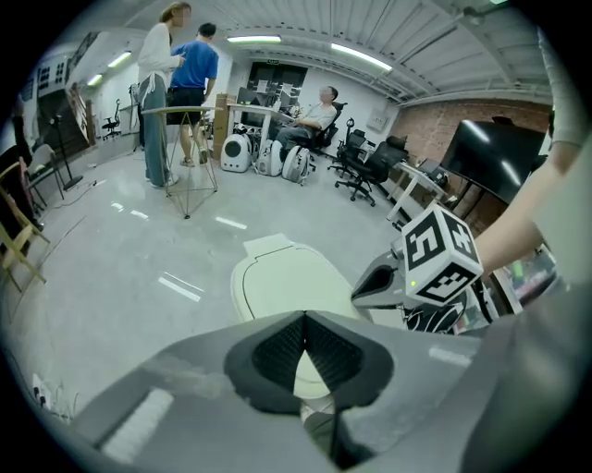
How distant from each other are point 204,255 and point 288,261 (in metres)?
0.615

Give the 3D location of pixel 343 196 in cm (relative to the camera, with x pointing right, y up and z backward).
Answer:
(60.6, 61.1, -184.4)

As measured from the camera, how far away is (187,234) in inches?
28.13

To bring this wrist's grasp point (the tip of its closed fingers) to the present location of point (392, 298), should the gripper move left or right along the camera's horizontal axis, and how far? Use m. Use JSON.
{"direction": "right", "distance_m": 0.123}

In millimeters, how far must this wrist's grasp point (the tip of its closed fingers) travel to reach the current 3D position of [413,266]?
121

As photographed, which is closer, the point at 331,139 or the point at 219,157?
the point at 219,157

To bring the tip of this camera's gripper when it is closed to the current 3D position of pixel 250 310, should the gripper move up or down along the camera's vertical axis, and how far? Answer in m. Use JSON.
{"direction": "down", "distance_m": 0.056}

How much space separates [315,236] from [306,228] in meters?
0.094

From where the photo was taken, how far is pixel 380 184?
3216 millimetres

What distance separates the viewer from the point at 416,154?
2.057m

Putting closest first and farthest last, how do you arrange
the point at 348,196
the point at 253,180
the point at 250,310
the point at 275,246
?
the point at 250,310 < the point at 275,246 < the point at 253,180 < the point at 348,196

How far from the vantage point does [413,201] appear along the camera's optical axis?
197.7cm

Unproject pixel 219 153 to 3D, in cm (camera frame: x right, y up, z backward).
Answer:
(-110.4, 119.6, -159.8)

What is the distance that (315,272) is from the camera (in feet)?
0.908

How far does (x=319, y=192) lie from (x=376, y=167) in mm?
864

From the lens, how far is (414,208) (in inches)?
76.16

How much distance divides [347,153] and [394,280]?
2845mm

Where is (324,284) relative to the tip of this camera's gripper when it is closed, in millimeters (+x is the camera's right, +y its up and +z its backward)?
(39, -31, -150)

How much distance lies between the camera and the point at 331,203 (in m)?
1.545

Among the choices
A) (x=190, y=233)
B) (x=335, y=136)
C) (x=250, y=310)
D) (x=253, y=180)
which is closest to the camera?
(x=250, y=310)

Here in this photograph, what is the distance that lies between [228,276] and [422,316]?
3.690 ft

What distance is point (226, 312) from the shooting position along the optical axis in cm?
50.9

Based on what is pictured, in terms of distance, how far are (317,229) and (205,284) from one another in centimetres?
84.7

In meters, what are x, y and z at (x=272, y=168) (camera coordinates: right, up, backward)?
(-0.327, 0.859, -1.549)

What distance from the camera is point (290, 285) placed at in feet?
0.794

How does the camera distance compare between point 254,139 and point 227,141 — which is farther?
point 254,139
